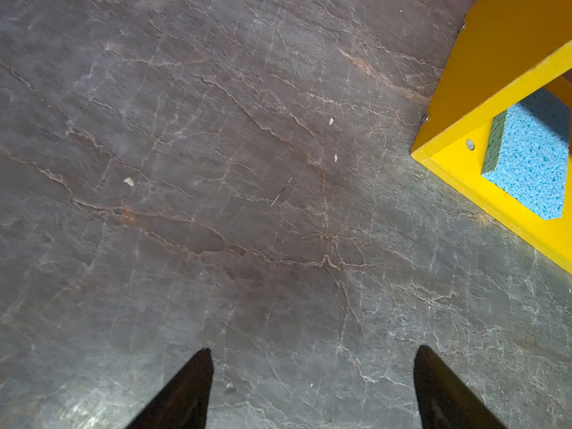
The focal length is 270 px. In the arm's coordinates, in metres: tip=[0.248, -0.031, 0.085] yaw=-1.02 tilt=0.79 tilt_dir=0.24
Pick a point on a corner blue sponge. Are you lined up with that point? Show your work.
Corner blue sponge: at (527, 153)
Going straight down, the gripper lands at: (272, 332)
Offset right in the picture ≈ 0.213 m
Offset up in the picture ≈ 0.130 m
Picture right, in the arm's axes = (cos(yaw), sin(yaw)) = (cos(-1.02), sin(-1.02)) = (0.523, -0.852)
Picture up, in the arm's axes = (-sin(yaw), cos(yaw)) = (0.852, 0.523)
Move = offset right × picture right + offset up × picture up = 0.213 × (0.523, -0.852) + 0.130 × (0.852, 0.523) = (0.222, -0.113) m
Target = tip + move = (0.248, -0.031) + (0.222, -0.113) = (0.470, -0.144) m
Distance to move = √(0.222² + (-0.113)²) = 0.249 m
Lined up (within 0.02 m)? 0.249 ≥ 0.02, so no
